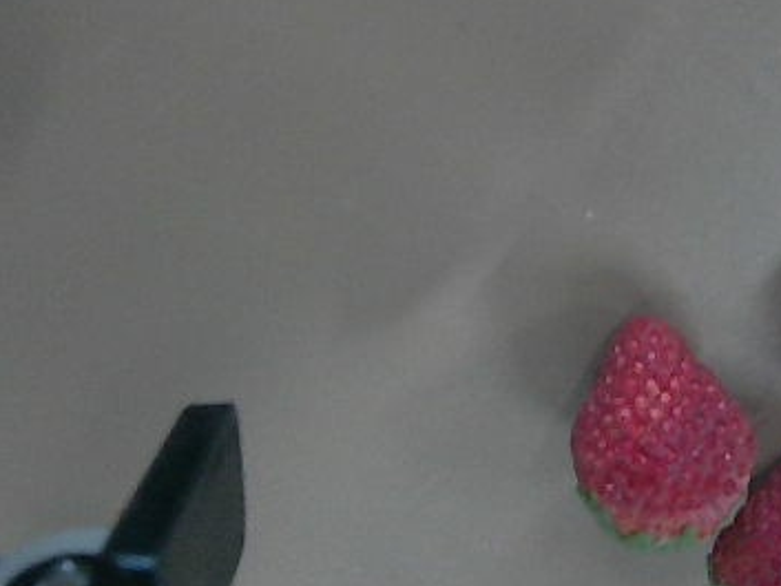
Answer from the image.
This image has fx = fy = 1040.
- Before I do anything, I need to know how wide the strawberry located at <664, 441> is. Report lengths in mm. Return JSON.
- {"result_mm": 30}
